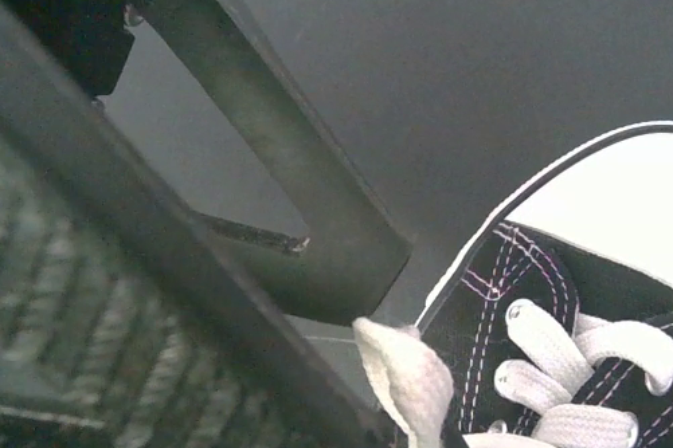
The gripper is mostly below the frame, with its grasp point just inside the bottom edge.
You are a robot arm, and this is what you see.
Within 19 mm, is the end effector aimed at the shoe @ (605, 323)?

no

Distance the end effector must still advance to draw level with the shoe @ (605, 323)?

39 mm

